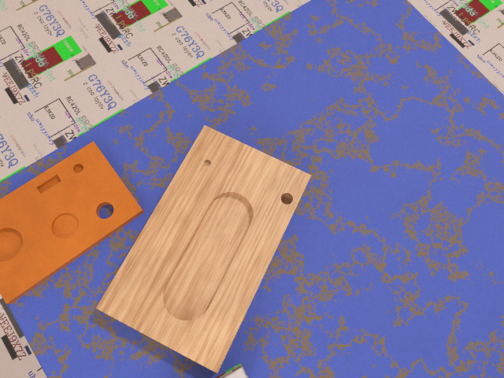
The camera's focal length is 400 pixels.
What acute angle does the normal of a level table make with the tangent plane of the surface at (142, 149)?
90°
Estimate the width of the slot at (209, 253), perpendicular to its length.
47mm
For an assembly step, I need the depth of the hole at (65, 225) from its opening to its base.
3mm
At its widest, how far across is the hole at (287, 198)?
13mm
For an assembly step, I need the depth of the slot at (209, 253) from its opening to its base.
8mm
